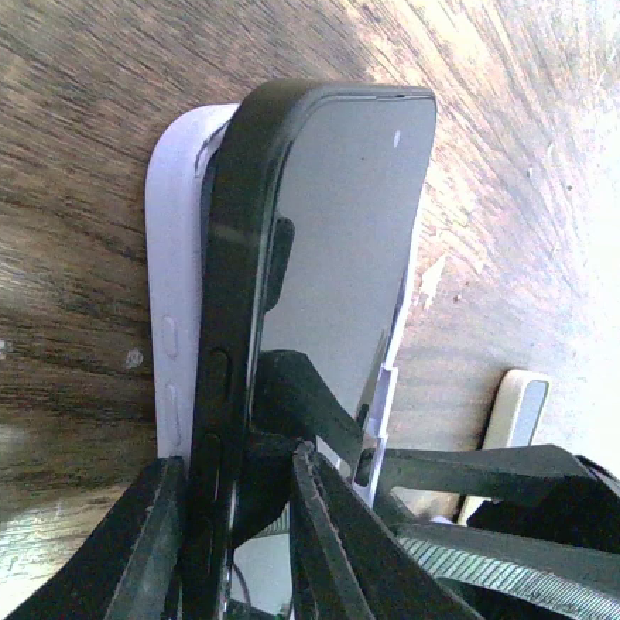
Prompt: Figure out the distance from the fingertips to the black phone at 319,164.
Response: 5.6 cm

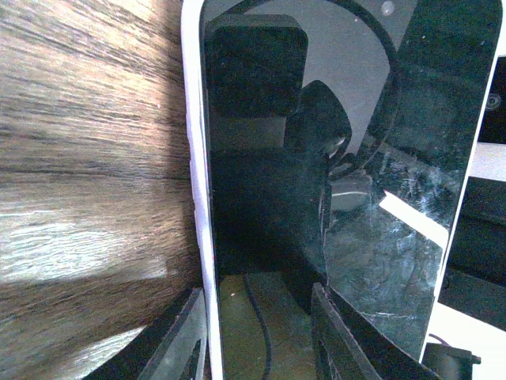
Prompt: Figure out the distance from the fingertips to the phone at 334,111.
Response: 6.3 cm

